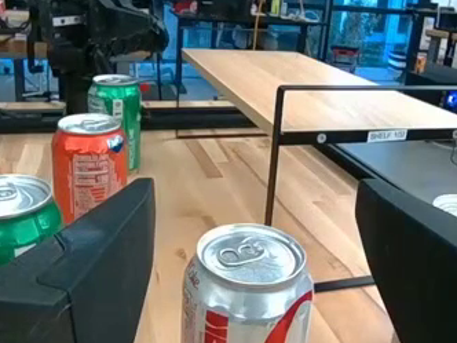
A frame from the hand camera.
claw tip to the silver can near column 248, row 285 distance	10.1 cm
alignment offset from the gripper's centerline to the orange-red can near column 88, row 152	left: 12.5 cm / down: 9.5 cm
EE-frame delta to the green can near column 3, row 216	left: 12.8 cm / down: 7.2 cm / forward: 10.7 cm
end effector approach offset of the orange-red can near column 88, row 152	24.3 cm
